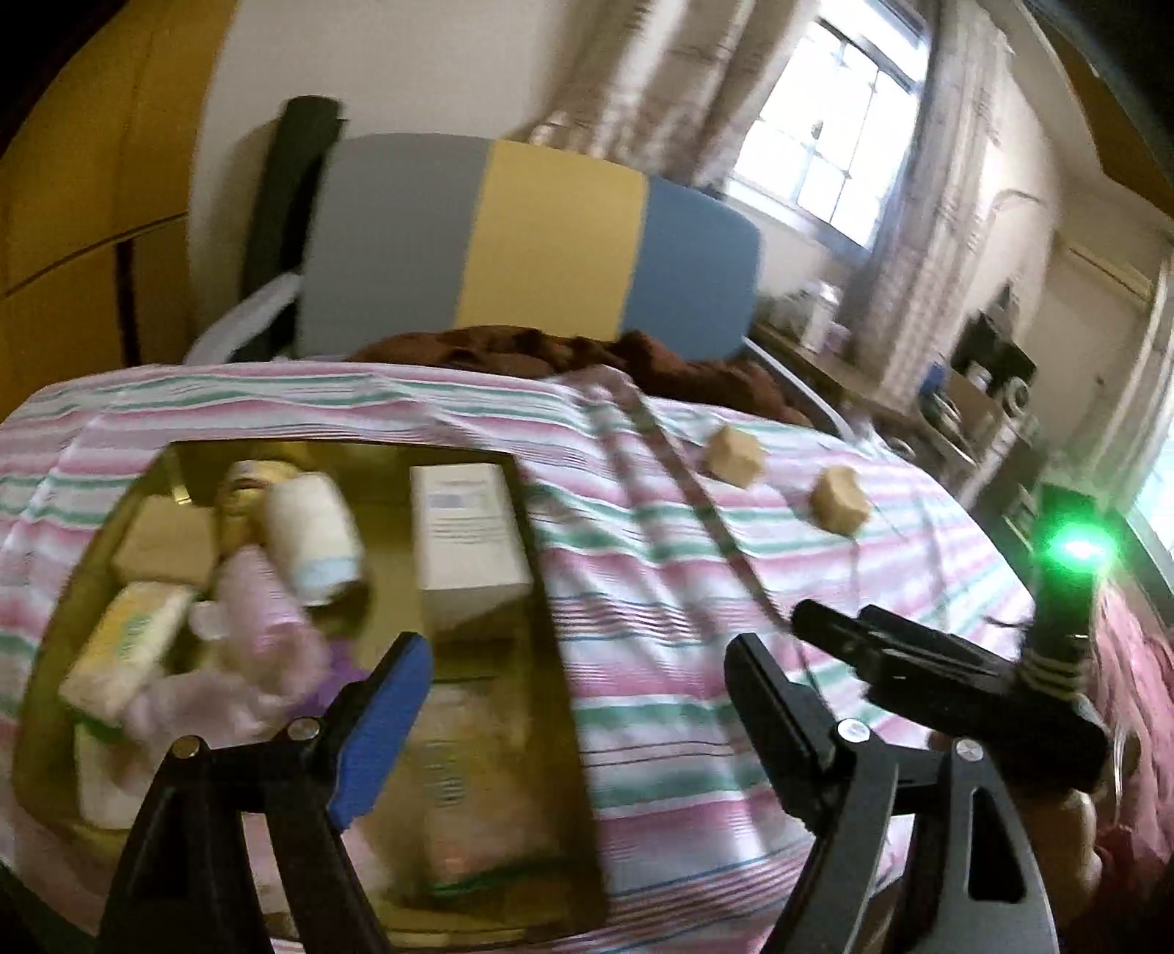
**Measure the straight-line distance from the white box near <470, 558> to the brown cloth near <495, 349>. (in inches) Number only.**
22.0

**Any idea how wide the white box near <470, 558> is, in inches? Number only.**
2.2

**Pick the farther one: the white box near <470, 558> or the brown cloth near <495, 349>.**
brown cloth

